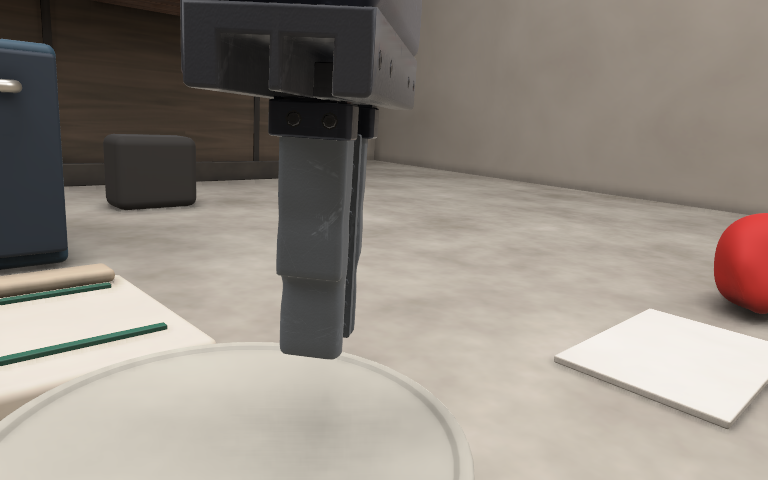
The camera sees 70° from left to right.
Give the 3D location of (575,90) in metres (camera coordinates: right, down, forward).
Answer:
(0.735, -0.574, 2.126)

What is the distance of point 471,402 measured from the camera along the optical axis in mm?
475

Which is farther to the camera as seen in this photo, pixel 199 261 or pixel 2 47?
pixel 199 261

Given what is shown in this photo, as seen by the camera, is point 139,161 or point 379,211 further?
point 379,211

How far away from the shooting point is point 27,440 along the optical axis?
0.627 feet

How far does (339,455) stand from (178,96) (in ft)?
5.402

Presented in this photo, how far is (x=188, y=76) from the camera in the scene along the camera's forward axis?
13.2 centimetres

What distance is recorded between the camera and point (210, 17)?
0.129 metres

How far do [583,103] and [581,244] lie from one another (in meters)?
1.149

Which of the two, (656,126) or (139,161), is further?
(656,126)

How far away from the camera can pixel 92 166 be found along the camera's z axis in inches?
59.11

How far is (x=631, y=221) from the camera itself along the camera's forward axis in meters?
1.486

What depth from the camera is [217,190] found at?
1.568 meters

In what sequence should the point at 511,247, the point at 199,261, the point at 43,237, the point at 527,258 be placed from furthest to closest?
the point at 511,247 → the point at 527,258 → the point at 199,261 → the point at 43,237

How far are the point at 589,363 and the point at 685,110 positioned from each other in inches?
64.38

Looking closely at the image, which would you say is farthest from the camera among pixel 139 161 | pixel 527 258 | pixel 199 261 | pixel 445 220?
pixel 445 220

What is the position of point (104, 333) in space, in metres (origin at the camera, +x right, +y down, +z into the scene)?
(-0.219, 0.073, 0.435)

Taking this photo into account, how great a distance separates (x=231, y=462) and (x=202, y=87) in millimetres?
124

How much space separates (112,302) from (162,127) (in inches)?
49.63

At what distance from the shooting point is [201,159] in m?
1.734

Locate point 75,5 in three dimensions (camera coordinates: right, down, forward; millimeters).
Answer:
(-789, -600, 1416)

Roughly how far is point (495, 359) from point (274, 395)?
37.4 cm

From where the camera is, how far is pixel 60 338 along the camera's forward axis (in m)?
0.421
